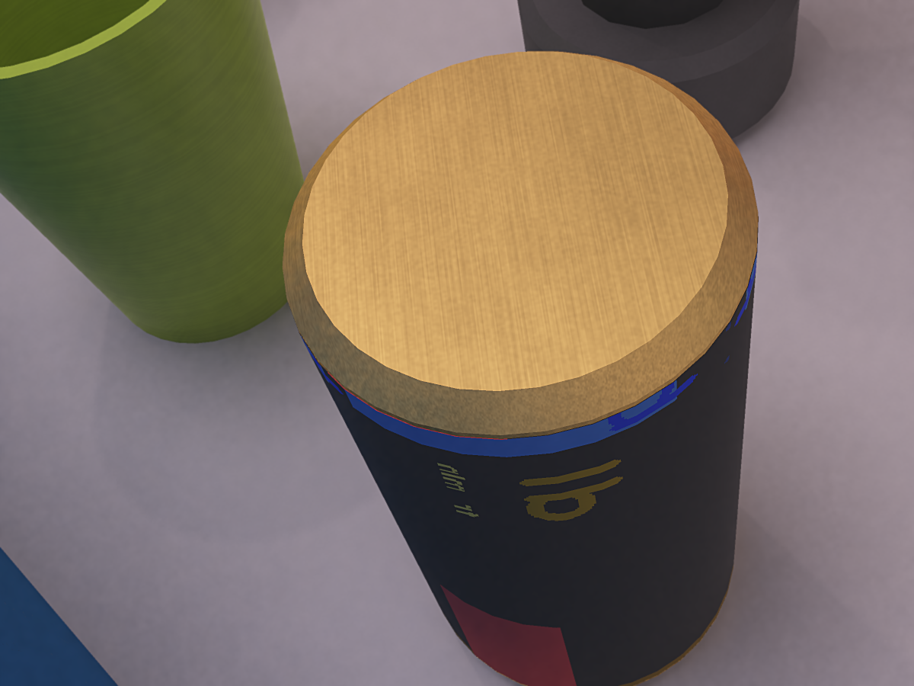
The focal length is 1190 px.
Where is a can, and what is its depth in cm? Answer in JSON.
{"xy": [541, 351], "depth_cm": 14.8}
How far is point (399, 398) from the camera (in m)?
0.151
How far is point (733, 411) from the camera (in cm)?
17.7
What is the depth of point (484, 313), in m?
0.153
